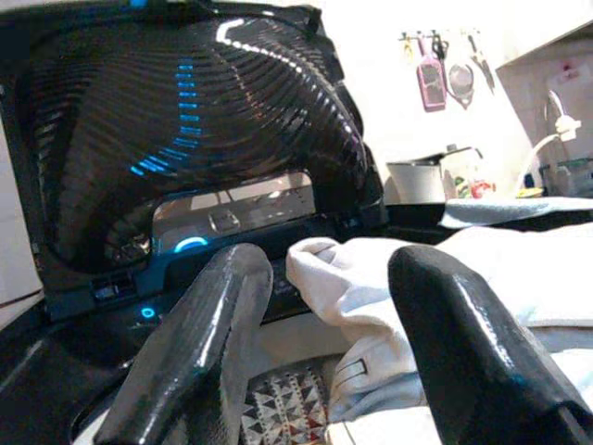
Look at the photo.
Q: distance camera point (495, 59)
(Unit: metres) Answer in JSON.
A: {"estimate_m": 1.26}
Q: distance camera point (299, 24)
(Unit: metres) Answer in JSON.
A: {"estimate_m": 0.62}
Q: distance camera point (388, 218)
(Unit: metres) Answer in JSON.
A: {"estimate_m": 0.66}
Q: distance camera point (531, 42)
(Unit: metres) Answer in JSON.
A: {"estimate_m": 1.17}
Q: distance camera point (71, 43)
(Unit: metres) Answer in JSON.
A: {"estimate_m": 0.49}
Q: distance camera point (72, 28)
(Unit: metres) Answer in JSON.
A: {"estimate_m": 0.49}
